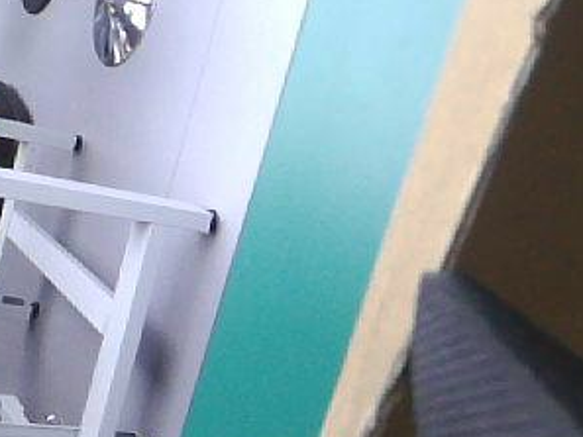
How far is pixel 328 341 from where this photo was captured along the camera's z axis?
1.858 feet

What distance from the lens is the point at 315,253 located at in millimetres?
581

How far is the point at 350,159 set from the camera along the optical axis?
0.564 metres

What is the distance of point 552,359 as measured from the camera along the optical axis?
0.329ft

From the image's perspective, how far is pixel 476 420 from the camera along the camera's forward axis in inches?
4.15

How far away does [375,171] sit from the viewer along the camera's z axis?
54.2 cm
